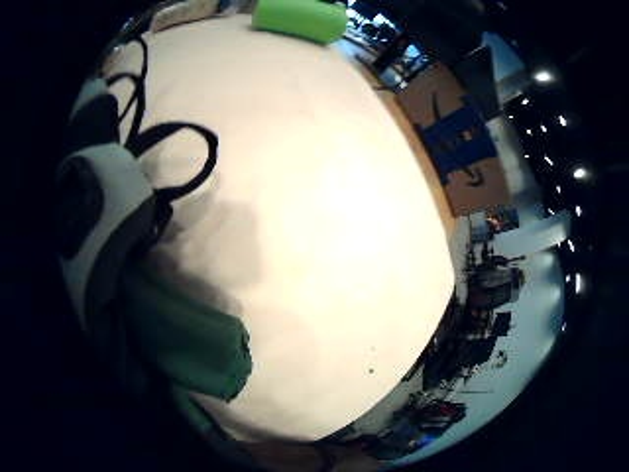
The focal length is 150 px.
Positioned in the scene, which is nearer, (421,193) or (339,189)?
(339,189)

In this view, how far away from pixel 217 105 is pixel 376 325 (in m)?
0.168

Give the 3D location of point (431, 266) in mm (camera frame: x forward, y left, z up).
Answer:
(138, -126, -57)

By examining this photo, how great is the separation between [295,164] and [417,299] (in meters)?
0.154

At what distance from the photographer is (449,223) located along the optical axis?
291 millimetres

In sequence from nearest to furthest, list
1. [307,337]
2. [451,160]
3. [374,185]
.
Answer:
[307,337]
[374,185]
[451,160]

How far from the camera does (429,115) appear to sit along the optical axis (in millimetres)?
259

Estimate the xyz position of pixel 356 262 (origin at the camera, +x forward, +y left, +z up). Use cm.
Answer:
(8.7, -2.3, -2.8)

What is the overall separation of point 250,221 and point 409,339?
161mm

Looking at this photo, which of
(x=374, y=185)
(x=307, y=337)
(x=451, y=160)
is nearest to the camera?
(x=307, y=337)

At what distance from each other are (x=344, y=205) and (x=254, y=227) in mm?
53

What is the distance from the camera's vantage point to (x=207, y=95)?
6.1cm

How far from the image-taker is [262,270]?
0.061 m

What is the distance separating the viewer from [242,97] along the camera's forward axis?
0.237ft

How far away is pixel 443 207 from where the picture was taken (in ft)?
0.924

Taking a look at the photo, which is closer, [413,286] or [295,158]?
[295,158]

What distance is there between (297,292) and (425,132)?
1.368 feet

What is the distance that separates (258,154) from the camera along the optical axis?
0.071 meters

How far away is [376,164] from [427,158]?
28.1 centimetres

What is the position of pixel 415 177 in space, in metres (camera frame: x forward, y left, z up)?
(0.158, -0.116, 0.044)

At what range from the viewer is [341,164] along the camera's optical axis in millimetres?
98

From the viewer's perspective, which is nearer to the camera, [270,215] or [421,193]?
[270,215]

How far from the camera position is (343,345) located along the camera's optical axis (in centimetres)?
6.8
